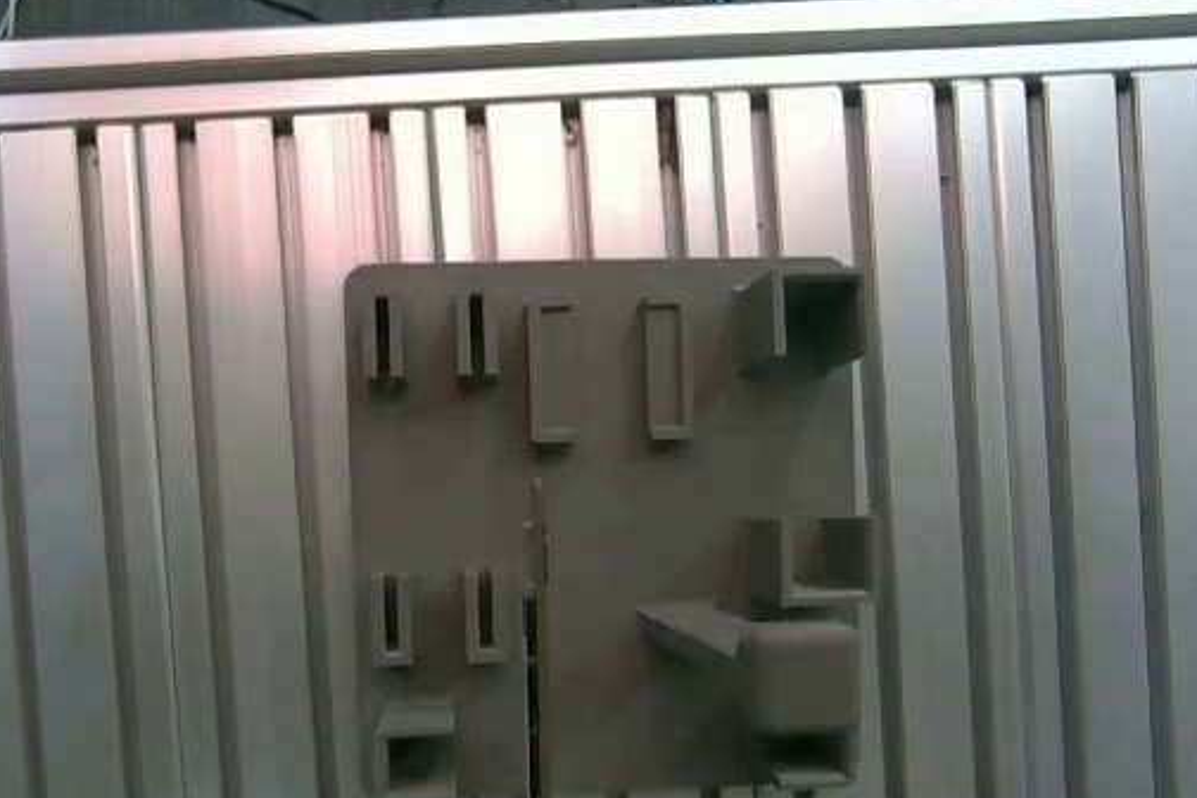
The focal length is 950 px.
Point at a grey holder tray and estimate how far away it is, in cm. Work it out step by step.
Pixel: (678, 395)
Edges: (604, 261), (621, 788)
Apparent size = √((621 − 604)² + (788 − 261)²) = 527 px
Physical size ≈ 21.5 cm
Depth = focal length × physical size ÷ apparent size = 950 × 21.5 ÷ 527 = 38.8 cm
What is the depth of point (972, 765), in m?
0.40
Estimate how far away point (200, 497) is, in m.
0.38
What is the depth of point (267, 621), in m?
0.38
